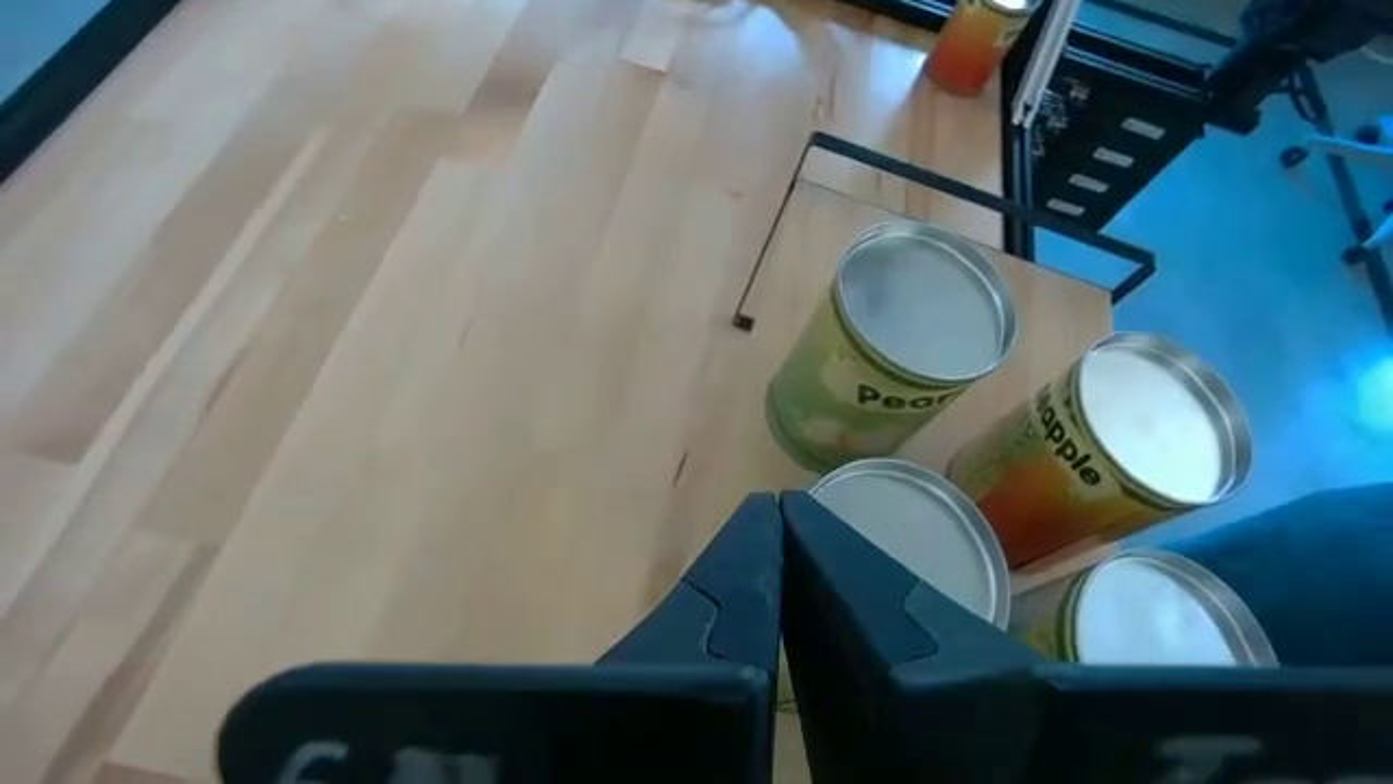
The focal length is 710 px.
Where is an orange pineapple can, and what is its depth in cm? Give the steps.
Position in the image: (1119, 449)
Edges: (1054, 382), (1152, 523)
Span in pixels = √((1152 - 1054)² + (523 - 382)²) = 172 px
True span ≈ 5.8 cm
Depth = focal length × true span / span in pixels = 710 × 5.8 / 172 = 23.9 cm
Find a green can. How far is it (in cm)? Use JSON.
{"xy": [906, 336], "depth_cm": 24.4}
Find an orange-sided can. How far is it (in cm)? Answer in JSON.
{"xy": [954, 75], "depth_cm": 68.9}
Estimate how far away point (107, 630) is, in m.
0.362
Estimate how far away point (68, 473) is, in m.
0.391
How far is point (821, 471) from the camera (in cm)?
31.9
